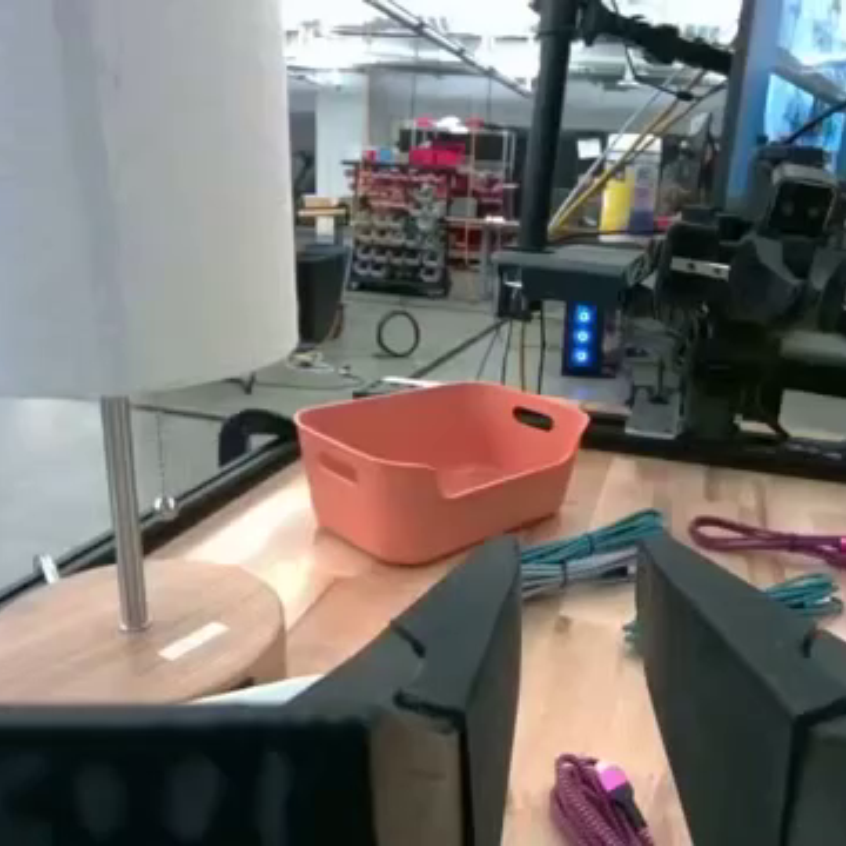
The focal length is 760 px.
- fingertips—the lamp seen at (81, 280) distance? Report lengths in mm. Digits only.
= 209
